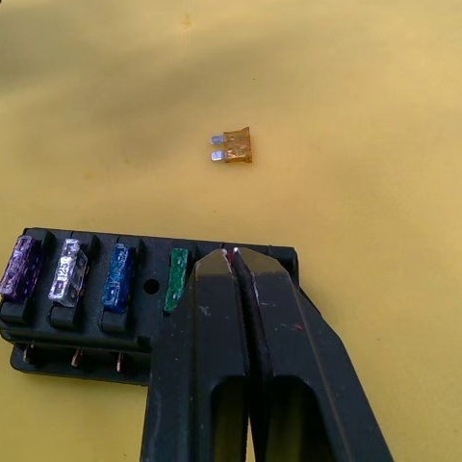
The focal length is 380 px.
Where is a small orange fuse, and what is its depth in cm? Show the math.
Location: (236, 146)
Endpoints: (214, 144), (250, 144)
Span in pixels = 250 - 214 = 36 px
Physical span ≈ 1.7 cm
Depth = focal length × physical span / span in pixels = 380 × 1.7 / 36 = 17.9 cm
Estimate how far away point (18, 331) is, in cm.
11.5
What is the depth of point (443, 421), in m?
0.116
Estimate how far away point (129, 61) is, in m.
0.209
